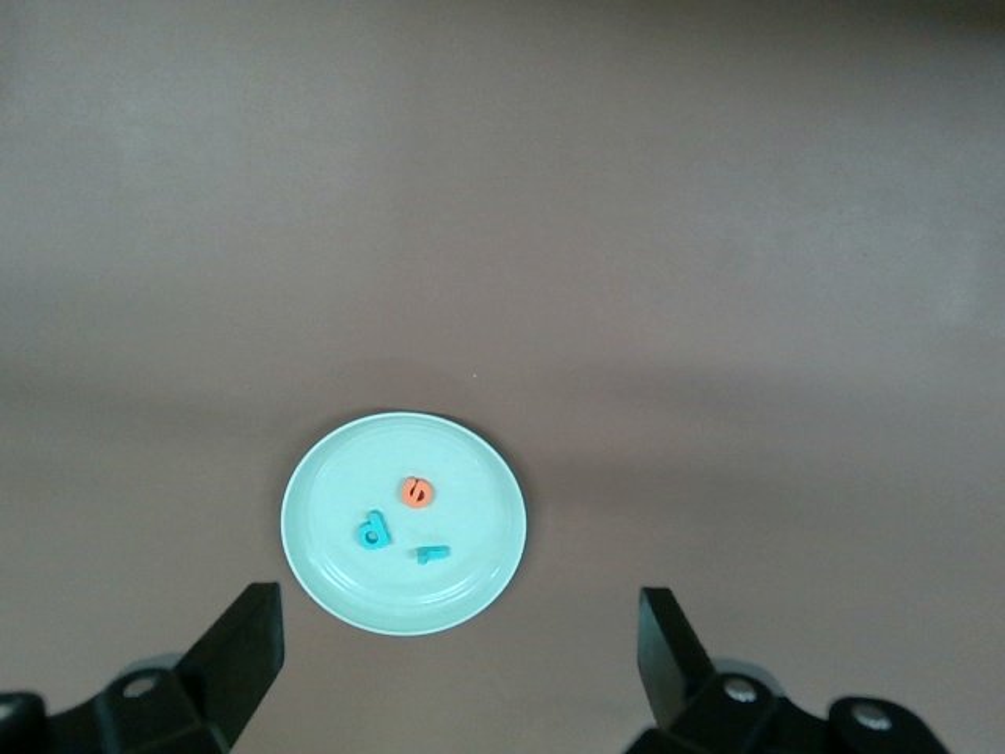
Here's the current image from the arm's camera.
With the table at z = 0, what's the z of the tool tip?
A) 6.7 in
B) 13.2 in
B)

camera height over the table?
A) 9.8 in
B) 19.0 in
B)

